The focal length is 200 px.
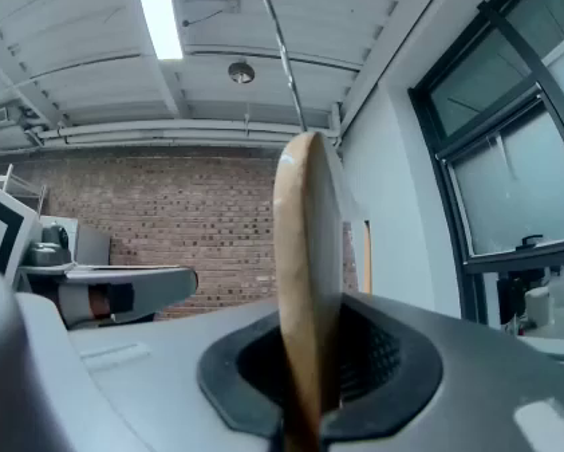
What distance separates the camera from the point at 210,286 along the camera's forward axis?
1.970 metres

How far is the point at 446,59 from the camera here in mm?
853

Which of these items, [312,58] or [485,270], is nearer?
[485,270]

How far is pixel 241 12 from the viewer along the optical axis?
1011 millimetres

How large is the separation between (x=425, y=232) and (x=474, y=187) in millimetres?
471

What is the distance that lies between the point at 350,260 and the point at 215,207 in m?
1.538

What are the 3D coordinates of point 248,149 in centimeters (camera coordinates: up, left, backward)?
(87.1, 41.1, -226.3)

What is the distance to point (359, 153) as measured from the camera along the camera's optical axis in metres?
1.871

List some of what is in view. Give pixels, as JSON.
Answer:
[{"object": "hanger", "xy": [304, 267]}]

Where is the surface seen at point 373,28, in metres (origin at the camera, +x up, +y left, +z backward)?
(1.537, -0.639, -1.015)

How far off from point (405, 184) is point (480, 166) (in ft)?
1.723

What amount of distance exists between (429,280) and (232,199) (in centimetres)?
190.3

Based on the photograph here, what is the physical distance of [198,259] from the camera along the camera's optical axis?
2001mm

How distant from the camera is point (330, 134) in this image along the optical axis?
189.6cm

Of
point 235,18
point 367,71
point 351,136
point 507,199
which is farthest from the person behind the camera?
point 351,136

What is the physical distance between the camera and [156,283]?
14.3 centimetres

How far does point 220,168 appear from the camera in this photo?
2.188 metres

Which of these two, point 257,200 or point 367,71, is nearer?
point 367,71
